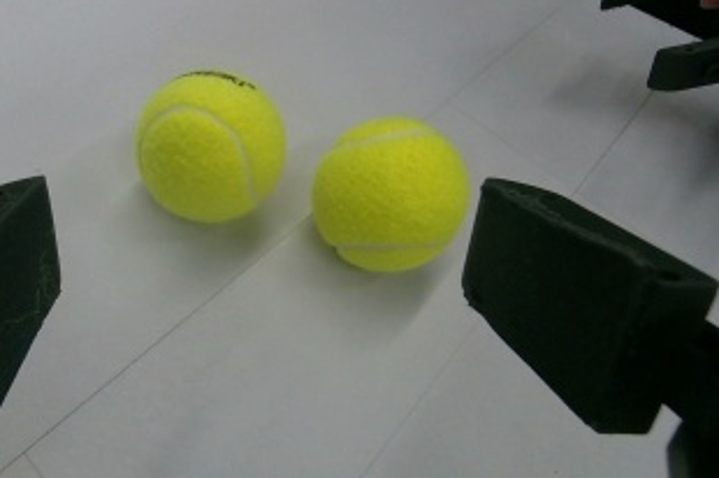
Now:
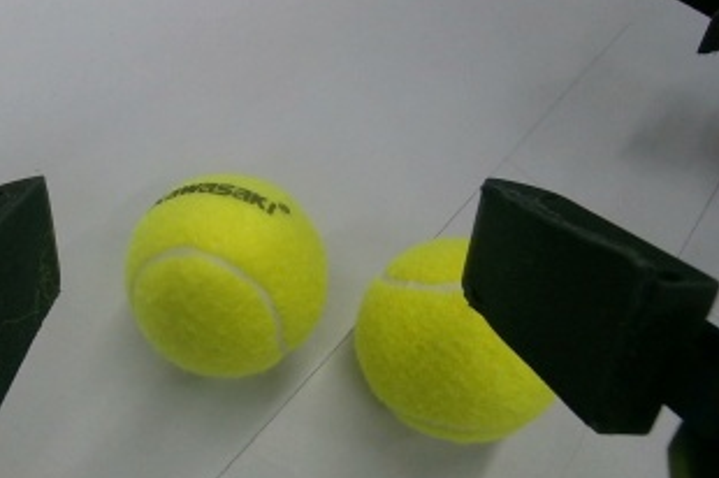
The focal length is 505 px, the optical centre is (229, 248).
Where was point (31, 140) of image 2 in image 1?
[60, 74]
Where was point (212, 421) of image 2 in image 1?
[200, 265]
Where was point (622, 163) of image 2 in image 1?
[546, 107]
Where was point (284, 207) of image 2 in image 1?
[251, 85]
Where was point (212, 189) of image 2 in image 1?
[197, 74]
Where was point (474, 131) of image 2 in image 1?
[420, 79]
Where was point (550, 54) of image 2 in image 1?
[489, 27]
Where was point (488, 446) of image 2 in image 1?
[421, 294]
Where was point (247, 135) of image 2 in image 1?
hidden
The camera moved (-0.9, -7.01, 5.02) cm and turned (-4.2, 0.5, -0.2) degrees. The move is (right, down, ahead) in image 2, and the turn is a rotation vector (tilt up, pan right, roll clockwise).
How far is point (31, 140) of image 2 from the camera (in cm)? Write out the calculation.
Match in image 1: (60, 74)
Lens distortion: small
Without the rotation = (60, 74) rotated by (4.2, -0.5, 0.2) degrees = (51, 30)
Shift in y = 30 − 140 = -110 px
Pixels from centre = 30 − 248 = -218 px
Depth = (focal length × move down − pixels from centre × move ahead) ÷ shift = (505 × (-7.01) − (-218) × 5.02) ÷ (-110) = (-3540.05 − (-1094.36)) ÷ (-110) = -2445.69 ÷ (-110) = 22.2 cm
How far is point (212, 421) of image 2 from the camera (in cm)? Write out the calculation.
Match in image 1: (200, 265)
Lens distortion: small
Without the rotation = (200, 265) rotated by (4.2, -0.5, 0.2) degrees = (196, 228)
Shift in y = 228 − 421 = -193 px
Pixels from centre = 228 − 248 = -20 px
Depth = (focal length × move down − pixels from centre × move ahead) ÷ shift = (505 × (-7.01) − (-20) × 5.02) ÷ (-193) = (-3540.05 − (-100.4)) ÷ (-193) = -3439.65 ÷ (-193) = 17.8 cm
